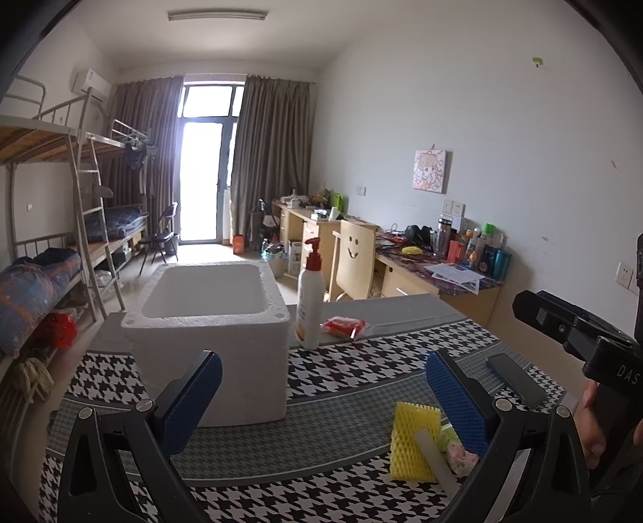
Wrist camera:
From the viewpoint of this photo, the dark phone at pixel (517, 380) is 34.4 cm away.
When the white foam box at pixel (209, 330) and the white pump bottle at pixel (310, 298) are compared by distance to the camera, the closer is the white foam box.
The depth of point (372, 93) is 190.5 cm.
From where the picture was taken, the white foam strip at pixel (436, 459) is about 21.2 cm away.
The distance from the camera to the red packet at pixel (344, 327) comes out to 48.4 cm.
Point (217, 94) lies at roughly 274.8 cm from the camera.
